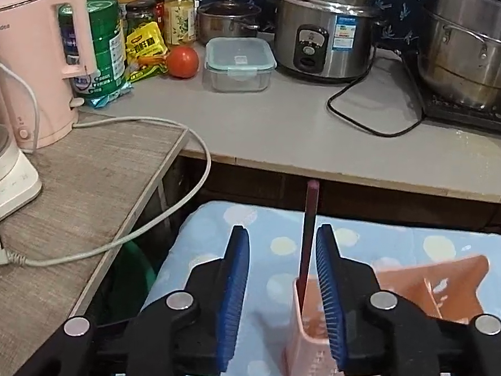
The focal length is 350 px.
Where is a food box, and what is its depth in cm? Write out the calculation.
Pixel: (238, 60)
Edges: (203, 65), (276, 65)
Size in pixels = 276 - 203 = 73 px
Physical size ≈ 15.1 cm
Depth = focal length * physical size / size in pixels = 350 * 15.1 / 73 = 72.4 cm
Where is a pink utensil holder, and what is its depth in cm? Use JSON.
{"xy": [309, 348], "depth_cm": 22.3}
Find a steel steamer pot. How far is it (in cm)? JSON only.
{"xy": [484, 43], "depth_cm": 58.7}
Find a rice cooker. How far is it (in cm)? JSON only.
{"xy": [326, 32], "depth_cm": 72.2}
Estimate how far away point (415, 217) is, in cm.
69.5
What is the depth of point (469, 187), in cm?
54.3
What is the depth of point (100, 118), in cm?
56.1
